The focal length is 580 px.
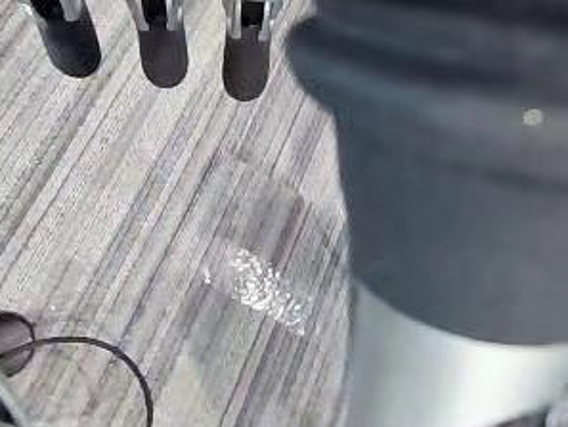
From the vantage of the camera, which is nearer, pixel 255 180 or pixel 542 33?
pixel 542 33

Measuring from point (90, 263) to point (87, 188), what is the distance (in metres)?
0.079

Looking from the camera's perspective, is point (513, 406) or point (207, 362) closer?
point (513, 406)

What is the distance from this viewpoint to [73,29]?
6.19 inches

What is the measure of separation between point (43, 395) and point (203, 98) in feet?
1.171

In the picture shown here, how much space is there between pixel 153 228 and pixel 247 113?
181mm

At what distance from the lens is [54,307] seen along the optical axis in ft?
1.817

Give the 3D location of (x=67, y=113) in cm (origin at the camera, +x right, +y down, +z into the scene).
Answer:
(-23.3, -10.7, 60.2)

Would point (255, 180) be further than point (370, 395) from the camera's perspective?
Yes

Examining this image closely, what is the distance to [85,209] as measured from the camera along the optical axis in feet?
1.928

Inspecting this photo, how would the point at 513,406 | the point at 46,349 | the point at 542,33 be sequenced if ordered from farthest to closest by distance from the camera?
the point at 46,349, the point at 513,406, the point at 542,33

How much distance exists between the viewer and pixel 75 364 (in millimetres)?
556

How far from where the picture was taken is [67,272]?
56.8 cm

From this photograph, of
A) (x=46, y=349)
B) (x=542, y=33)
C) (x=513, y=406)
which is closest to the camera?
(x=542, y=33)

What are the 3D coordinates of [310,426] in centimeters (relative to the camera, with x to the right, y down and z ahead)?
(2.7, 22.7, 63.4)

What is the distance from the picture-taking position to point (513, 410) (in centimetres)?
7.7

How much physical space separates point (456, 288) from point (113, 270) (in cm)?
55.8

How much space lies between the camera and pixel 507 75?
6.3 centimetres

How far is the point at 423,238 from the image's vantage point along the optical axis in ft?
0.211

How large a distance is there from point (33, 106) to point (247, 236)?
0.270 meters

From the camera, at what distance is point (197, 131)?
2.147ft

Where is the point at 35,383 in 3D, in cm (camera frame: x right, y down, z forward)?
(-23.6, 16.1, 54.0)
